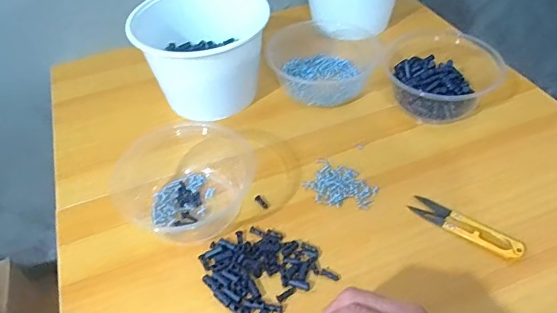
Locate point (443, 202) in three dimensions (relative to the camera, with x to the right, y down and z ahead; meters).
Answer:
(0.163, 0.045, 0.443)

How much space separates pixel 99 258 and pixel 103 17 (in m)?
0.463

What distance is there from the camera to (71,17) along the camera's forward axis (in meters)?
0.720

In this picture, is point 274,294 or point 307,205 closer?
point 274,294

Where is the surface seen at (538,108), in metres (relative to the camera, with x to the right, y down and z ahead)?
(0.296, -0.055, 0.513)

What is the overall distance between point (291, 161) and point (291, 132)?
0.043 metres

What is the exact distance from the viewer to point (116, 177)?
1.496 feet

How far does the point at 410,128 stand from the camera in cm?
50.9

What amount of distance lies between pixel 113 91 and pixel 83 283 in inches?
10.88

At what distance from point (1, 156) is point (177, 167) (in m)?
0.498

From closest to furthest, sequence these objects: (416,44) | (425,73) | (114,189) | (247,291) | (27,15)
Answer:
(247,291)
(114,189)
(425,73)
(416,44)
(27,15)

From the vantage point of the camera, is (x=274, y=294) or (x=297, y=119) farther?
(x=297, y=119)

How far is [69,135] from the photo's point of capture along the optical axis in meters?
0.539

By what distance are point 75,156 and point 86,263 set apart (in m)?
0.160

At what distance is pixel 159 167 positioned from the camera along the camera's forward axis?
47.6 centimetres

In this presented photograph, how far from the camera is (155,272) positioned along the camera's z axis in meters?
0.408

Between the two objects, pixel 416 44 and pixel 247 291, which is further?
pixel 416 44

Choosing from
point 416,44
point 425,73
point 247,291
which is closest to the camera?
point 247,291

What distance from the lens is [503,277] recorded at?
1.266ft

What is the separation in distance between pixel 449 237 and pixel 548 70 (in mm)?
879

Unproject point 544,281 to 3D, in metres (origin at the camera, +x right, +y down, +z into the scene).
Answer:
(0.224, 0.105, 0.380)

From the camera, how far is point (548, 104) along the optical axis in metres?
0.514

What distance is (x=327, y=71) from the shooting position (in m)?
0.590
